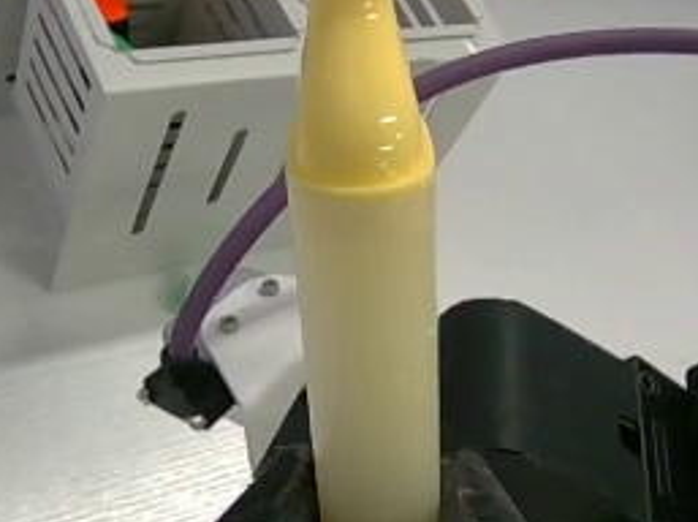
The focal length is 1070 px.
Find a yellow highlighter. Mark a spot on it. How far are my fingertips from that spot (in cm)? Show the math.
Where the fingertips would meet: pixel (384, 471), depth ≈ 14.9 cm
Yellow highlighter: pixel (359, 164), depth ≈ 9.6 cm
Ahead = object depth - fingertip depth = 9.6 - 14.9 = -5.3 cm
Right of the fingertips ≈ 0.0 cm
Down from the fingertips ≈ -3.3 cm
Distance = √(ahead² + right² + down²) = √((-5.3)² + 0.0² + (-3.3)²) = 6.2 cm
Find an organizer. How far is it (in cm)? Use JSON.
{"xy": [156, 137], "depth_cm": 39.6}
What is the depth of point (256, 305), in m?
0.305
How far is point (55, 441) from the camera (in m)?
0.424
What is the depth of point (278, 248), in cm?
51.5
